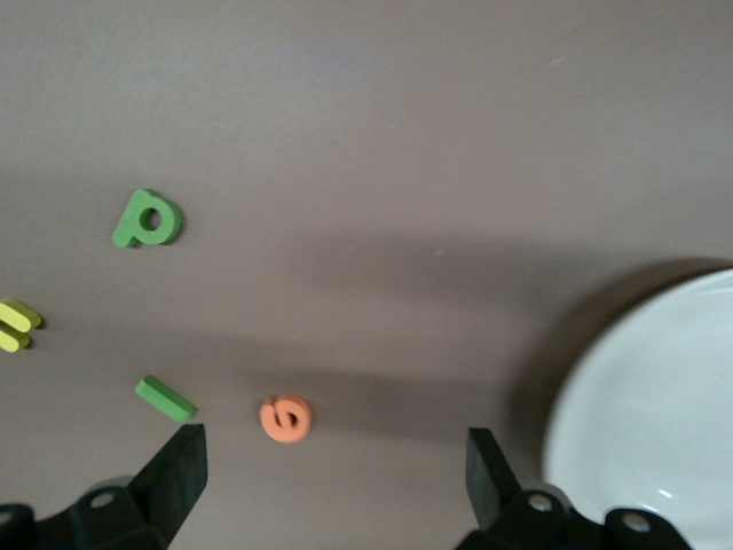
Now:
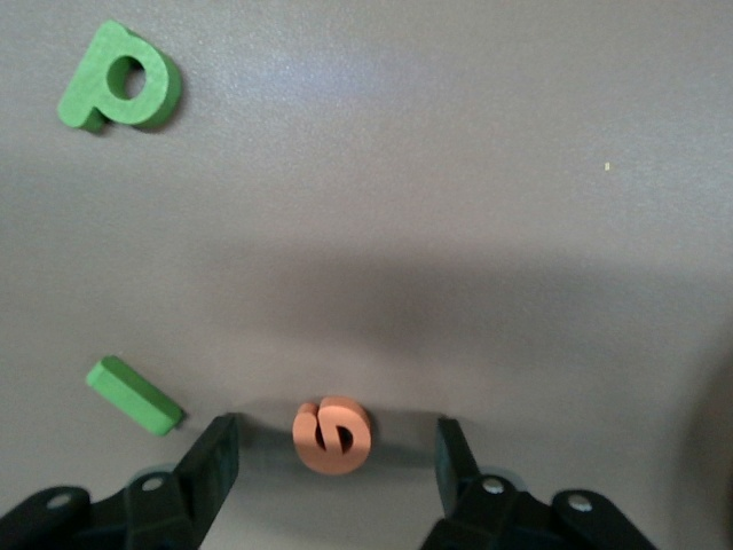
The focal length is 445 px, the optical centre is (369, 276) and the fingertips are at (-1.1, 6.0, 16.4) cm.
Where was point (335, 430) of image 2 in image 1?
[286, 415]
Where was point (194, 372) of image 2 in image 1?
[199, 383]
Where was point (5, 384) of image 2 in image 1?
[86, 395]
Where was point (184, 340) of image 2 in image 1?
[192, 364]
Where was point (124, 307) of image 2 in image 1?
[155, 346]
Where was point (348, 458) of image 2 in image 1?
[297, 431]
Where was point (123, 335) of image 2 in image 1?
[155, 362]
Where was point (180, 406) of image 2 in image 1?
[192, 403]
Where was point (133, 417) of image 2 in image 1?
[164, 412]
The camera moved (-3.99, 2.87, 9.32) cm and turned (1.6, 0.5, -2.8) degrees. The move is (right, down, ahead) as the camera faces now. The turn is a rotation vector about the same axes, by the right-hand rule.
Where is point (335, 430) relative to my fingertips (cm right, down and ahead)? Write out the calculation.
In image 1: (286, 415)
Lens distortion: small
Corrected for the turn = (286, 415) rotated by (-1.6, -0.5, 2.8) degrees = (274, 425)
Shift in x = 274 - 335 = -61 px
Pixels from centre = 274 - 369 = -95 px
Depth = (focal length * move right - pixels from centre * move ahead) / shift = (445 * (-3.99) - (-95) * 9.32) / (-61) = (-1775.55 - (-885.4)) / (-61) = -890.15 / (-61) = 14.6 cm
Right of the camera = (x - centre x) * depth / focal length = (335 - 369) * 14.6 / 445 = -1.1 cm
Down from the camera = (y - centre y) * depth / focal length = (430 - 276) * 14.6 / 445 = 5.1 cm
Offset = (right, down, depth) - fingertips = (-1.1, 5.1, 14.6) - (-1.1, 6.0, 16.4) = (0.0, -0.9, -1.8) cm
Between the fingers? maybe
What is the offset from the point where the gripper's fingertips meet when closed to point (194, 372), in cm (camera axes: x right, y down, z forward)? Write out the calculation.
In image 1: (199, 383)
Lens distortion: small
Corrected for the turn = (199, 383) rotated by (-1.6, -0.5, 2.8) degrees = (188, 388)
Shift in y = 388 - 372 = 16 px
Pixels from centre = 388 - 276 = 112 px
Depth = (focal length * move down - pixels from centre * move ahead) / shift = (445 * 2.87 - 112 * 9.32) / 16 = (1277.15 - 1043.84) / 16 = 233.31 / 16 = 14.6 cm
Right of the camera = (x - centre x) * depth / focal length = (194 - 369) * 14.6 / 445 = -5.7 cm
Down from the camera = (y - centre y) * depth / focal length = (372 - 276) * 14.6 / 445 = 3.1 cm
Offset = (right, down, depth) - fingertips = (-5.7, 3.1, 14.6) - (-1.1, 6.0, 16.4) = (-4.6, -2.9, -1.8) cm
Between the fingers? no
